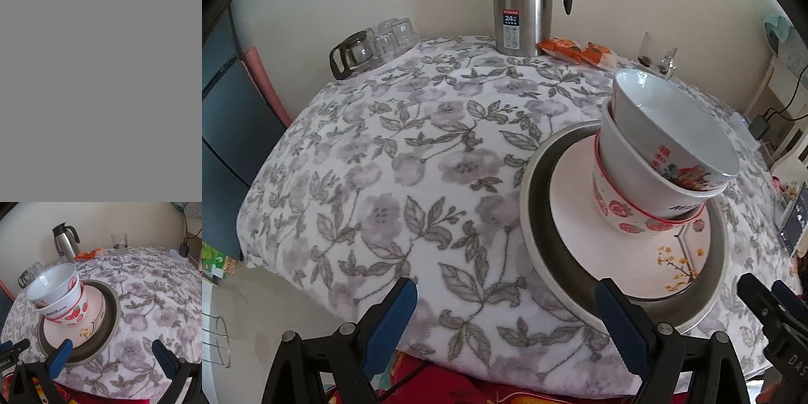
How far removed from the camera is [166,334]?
178 mm

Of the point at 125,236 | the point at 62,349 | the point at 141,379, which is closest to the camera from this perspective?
the point at 62,349

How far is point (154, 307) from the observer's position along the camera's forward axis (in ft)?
0.756

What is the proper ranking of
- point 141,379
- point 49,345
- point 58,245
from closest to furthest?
point 141,379, point 49,345, point 58,245

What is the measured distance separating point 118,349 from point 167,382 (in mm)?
141

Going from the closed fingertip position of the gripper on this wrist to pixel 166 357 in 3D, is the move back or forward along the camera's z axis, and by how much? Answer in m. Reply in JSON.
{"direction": "back", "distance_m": 0.068}

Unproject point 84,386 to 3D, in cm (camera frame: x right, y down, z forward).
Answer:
(-4.4, 18.6, 15.4)

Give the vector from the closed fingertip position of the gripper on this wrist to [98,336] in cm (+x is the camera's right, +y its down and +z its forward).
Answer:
(-1.9, 1.1, 3.8)

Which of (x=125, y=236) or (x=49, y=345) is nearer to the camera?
(x=49, y=345)

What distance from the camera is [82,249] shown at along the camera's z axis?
602 millimetres

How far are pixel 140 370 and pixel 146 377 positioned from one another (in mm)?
23

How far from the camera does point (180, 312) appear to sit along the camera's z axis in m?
0.196

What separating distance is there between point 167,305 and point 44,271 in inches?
32.63

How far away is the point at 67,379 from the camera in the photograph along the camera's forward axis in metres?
0.170

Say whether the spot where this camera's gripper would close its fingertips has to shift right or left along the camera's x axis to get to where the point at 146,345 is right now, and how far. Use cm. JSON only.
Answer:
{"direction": "right", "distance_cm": 8.5}

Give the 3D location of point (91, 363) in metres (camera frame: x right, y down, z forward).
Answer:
(-0.027, 0.138, 0.187)

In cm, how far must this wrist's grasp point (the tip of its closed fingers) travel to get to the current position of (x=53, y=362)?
8.6

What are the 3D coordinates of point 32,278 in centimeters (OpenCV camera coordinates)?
(-54.8, -20.4, 60.7)

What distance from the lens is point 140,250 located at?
1.469 feet

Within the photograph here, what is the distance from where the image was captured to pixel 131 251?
456 mm

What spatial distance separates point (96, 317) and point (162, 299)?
7.62 inches

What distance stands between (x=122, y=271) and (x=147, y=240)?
0.376 metres

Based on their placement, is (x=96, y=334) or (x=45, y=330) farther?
(x=45, y=330)

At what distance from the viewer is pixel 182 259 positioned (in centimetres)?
31.4

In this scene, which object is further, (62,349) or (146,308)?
(146,308)

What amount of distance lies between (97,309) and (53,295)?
115 mm

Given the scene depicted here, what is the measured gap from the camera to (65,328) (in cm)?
22.3
